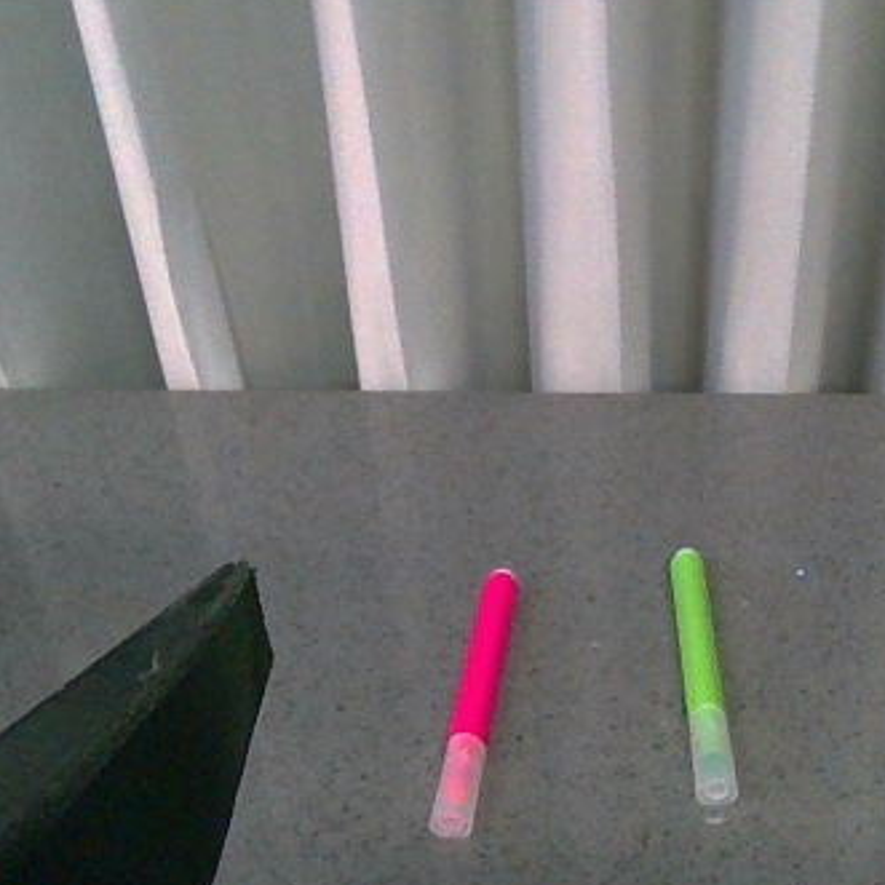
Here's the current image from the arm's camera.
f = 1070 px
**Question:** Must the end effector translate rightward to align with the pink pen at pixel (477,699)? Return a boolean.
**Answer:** False

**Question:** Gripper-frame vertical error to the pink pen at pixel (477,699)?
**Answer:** Move the gripper 266mm down.

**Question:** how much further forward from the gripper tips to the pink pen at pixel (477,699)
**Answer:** Still 230mm.

